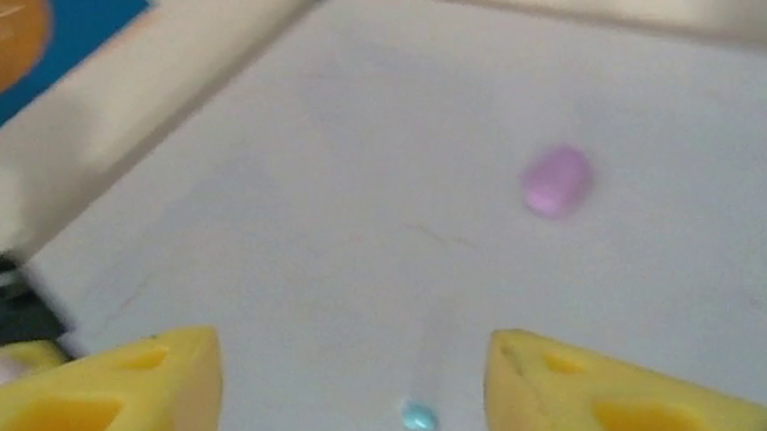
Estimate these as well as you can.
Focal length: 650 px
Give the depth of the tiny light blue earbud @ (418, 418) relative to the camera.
I'd estimate 42.6 cm.

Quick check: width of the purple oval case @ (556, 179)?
My estimate is 6.1 cm.

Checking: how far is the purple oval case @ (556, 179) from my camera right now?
Around 50.4 cm.

